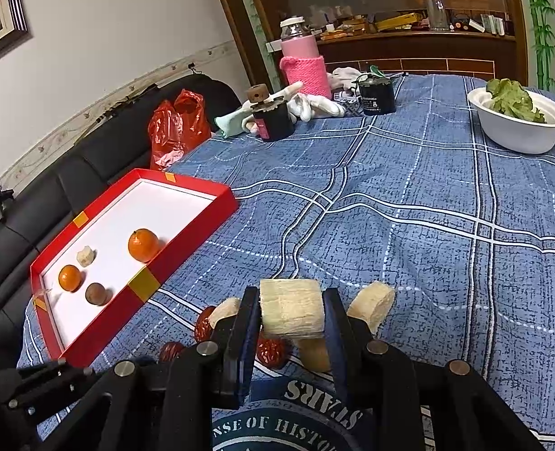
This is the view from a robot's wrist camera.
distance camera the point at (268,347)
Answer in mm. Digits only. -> 154
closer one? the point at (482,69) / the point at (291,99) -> point at (291,99)
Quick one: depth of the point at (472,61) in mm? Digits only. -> 732
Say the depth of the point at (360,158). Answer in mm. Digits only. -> 295
